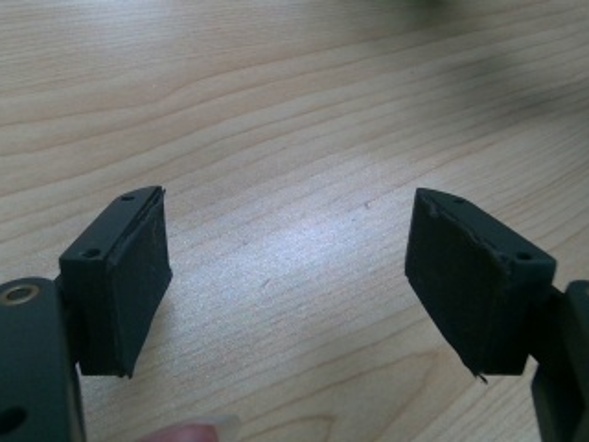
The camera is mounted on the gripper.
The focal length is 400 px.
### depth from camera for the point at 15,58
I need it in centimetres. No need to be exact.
14 centimetres

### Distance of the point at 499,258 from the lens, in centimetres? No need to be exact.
7 centimetres

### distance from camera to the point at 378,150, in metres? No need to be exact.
0.16 metres

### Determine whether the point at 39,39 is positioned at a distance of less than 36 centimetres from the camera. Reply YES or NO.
YES

